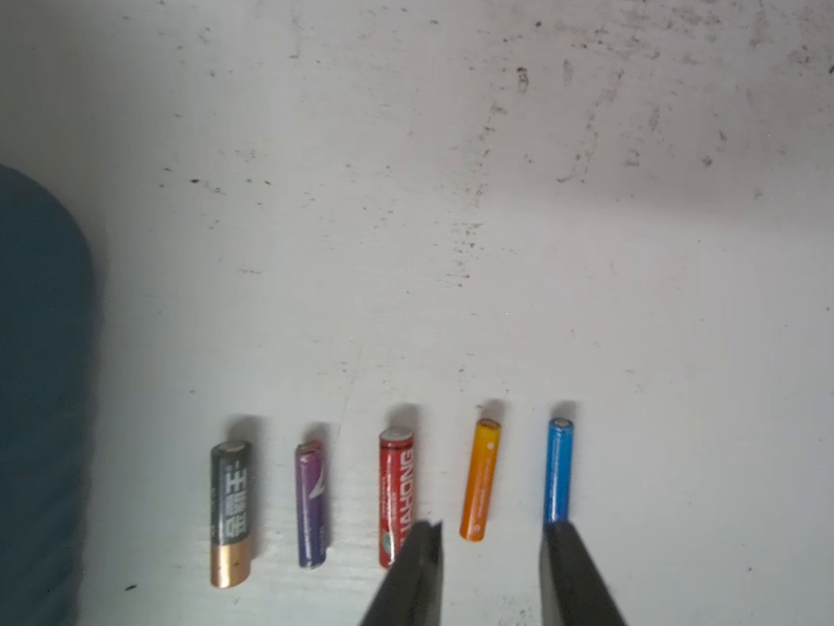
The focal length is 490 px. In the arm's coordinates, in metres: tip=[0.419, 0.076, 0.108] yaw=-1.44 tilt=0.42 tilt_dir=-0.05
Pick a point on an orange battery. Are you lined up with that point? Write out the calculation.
Orange battery: at (486, 431)
Where the gripper would land: (463, 390)
Offset right in the image ≈ 0.008 m
Offset up in the image ≈ -0.012 m
Image right, in the arm's axes = (cos(yaw), sin(yaw)) = (cos(-1.44), sin(-1.44)) = (0.130, -0.991)
Image up, in the arm's axes = (-sin(yaw), cos(yaw)) = (0.991, 0.130)
Move = offset right * image right + offset up * image up = 0.008 * (0.130, -0.991) + (-0.012) * (0.991, 0.130) = (-0.011, -0.009) m
Target = tip + move = (0.419, 0.076) + (-0.011, -0.009) = (0.408, 0.067) m
Distance to move = sqrt((-0.011)^2 + (-0.009)^2) = 0.014 m
Lined up (within 0.02 m)? 0.014 < 0.02, so yes
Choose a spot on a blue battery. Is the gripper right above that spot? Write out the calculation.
Blue battery: at (559, 431)
Where the gripper would land: (463, 390)
Offset right in the image ≈ 0.038 m
Offset up in the image ≈ -0.013 m
Image right, in the arm's axes = (cos(yaw), sin(yaw)) = (cos(-1.44), sin(-1.44)) = (0.130, -0.991)
Image up, in the arm's axes = (-sin(yaw), cos(yaw)) = (0.991, 0.130)
Move = offset right * image right + offset up * image up = 0.038 * (0.130, -0.991) + (-0.013) * (0.991, 0.130) = (-0.008, -0.039) m
Target = tip + move = (0.419, 0.076) + (-0.008, -0.039) = (0.411, 0.037) m
Distance to move = sqrt((-0.008)^2 + (-0.039)^2) = 0.040 m
Lined up (within 0.02 m)? 0.040 >= 0.02, so no
